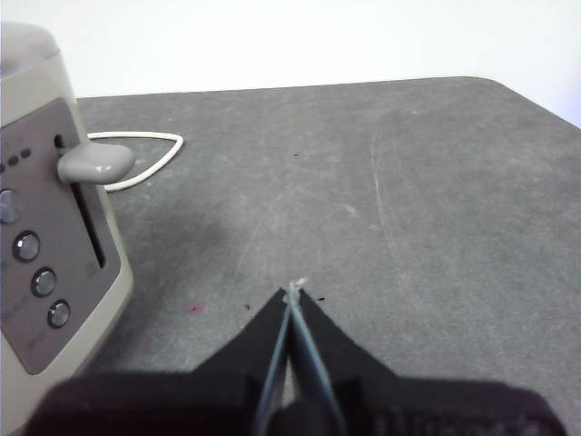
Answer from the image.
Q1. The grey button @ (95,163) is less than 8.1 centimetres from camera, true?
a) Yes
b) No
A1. b

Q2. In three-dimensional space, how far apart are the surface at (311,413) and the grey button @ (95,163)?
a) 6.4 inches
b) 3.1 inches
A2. a

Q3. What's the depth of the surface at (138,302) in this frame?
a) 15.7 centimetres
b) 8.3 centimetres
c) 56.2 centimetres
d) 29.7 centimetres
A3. d

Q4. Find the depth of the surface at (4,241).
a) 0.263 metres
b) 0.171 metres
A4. b

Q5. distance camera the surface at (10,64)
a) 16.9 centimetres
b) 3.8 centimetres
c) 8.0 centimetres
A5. a

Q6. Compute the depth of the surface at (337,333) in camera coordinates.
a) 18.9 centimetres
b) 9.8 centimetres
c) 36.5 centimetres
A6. b

